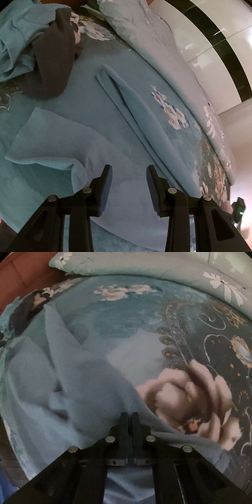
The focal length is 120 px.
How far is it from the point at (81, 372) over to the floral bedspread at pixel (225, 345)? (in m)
0.253 meters
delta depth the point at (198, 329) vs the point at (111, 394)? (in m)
0.053 meters
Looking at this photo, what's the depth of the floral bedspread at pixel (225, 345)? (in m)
0.163 meters
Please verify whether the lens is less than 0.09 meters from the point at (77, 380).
no
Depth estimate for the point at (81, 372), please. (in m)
0.145 meters
